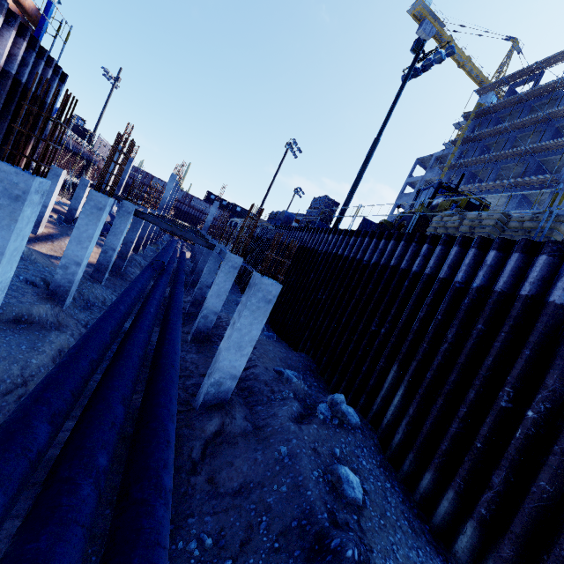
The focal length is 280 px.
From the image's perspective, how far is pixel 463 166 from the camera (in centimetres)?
3953

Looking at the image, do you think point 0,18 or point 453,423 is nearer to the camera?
point 453,423

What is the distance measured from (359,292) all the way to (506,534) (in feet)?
22.7

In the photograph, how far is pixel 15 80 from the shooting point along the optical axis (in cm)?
776

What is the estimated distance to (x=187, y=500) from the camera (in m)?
4.97

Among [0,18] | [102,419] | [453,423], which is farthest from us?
[0,18]

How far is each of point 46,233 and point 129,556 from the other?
20.9 metres

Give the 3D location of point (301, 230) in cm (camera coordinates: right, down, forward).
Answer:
(125, -324, 1773)

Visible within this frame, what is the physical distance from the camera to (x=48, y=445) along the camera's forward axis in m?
3.75

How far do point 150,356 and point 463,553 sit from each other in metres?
9.21

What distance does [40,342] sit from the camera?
762 centimetres

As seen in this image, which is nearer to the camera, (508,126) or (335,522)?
(335,522)

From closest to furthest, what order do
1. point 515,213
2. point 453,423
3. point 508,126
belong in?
point 453,423, point 515,213, point 508,126

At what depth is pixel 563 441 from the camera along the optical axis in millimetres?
4430

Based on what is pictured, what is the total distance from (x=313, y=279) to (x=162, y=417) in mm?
10166

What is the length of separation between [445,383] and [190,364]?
24.2 ft

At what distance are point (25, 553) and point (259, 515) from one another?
3.33 m

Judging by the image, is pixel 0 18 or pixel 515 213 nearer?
pixel 0 18

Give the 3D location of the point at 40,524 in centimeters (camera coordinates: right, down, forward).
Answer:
(-236, 237, 275)

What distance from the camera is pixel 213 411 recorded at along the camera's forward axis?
6512 millimetres

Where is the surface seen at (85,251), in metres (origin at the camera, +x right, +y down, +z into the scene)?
(-6.68, -1.04, 9.60)

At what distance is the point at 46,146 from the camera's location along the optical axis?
5215 millimetres

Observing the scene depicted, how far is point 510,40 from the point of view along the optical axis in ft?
186
